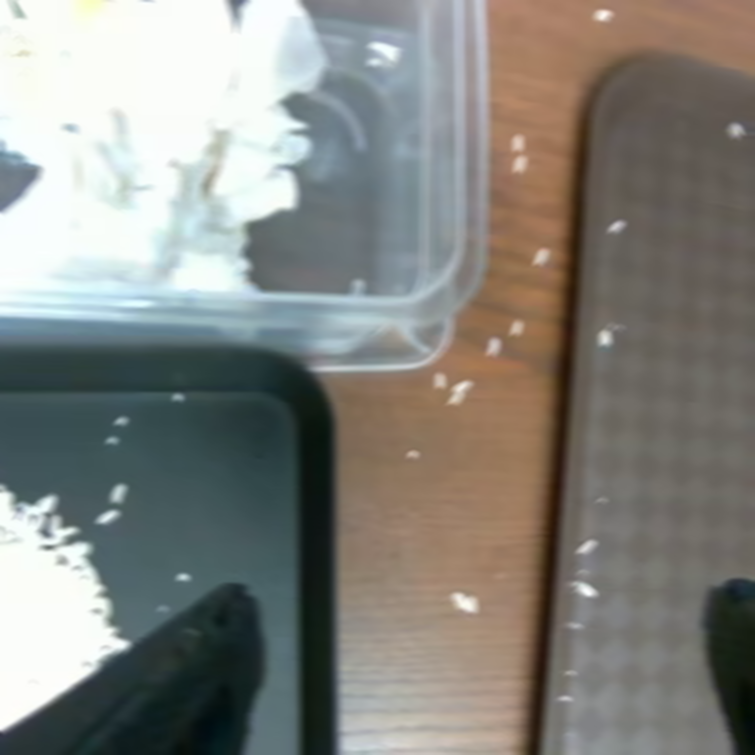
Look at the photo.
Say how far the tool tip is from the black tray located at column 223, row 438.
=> 6.8 inches
